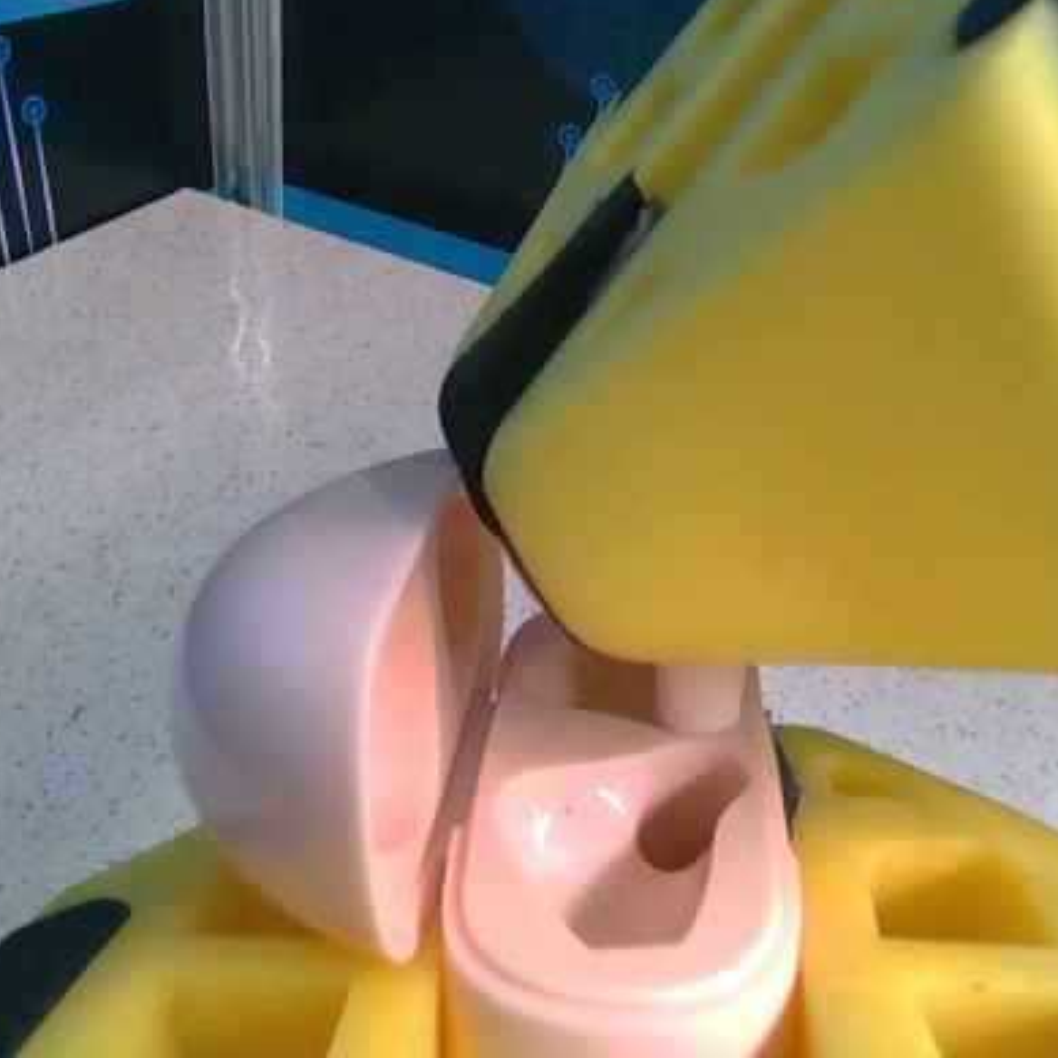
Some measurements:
Question: To slide the lid away from the centre of the photo, which side of it should you push on, left or right?
Answer: Right

Question: To push the lid aside, should the gripper travel along the right or left part of the frame?
Answer: Left

